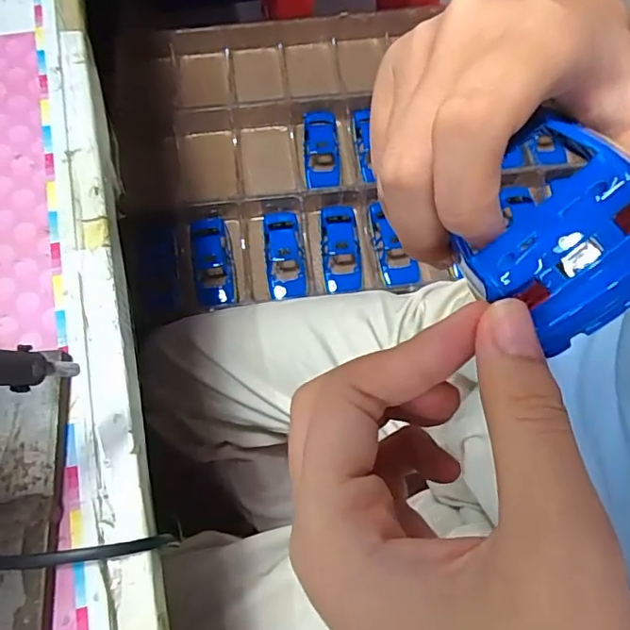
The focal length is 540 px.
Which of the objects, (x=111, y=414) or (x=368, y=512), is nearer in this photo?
(x=368, y=512)

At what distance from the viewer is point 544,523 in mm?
95

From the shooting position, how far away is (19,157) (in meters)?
0.309

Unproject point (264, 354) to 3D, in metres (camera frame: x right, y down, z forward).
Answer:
(-0.051, 0.040, 0.548)

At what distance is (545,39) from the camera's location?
0.121 m

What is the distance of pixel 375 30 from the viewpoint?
84.5 cm

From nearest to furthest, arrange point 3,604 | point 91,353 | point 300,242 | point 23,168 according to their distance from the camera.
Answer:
point 3,604 → point 91,353 → point 23,168 → point 300,242

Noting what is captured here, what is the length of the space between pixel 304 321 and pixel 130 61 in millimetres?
552

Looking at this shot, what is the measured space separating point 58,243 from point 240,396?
31.9 cm

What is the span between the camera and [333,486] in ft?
0.376

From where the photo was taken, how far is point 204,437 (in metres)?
0.641

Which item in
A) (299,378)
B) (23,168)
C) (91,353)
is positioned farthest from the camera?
(299,378)

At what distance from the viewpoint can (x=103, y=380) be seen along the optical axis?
26.7 cm

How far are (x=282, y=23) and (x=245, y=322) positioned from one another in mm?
504

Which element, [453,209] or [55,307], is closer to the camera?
[453,209]

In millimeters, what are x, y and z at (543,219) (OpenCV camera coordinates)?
(53, -22, 124)

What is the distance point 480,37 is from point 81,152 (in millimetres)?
253

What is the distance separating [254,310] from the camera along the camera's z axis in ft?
1.890

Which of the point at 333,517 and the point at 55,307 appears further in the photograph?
the point at 55,307

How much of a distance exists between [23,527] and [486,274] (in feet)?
0.727

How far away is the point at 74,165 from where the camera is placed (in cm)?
30.8

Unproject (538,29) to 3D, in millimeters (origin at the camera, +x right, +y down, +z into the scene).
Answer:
(51, -65, 122)

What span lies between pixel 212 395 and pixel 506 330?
508mm
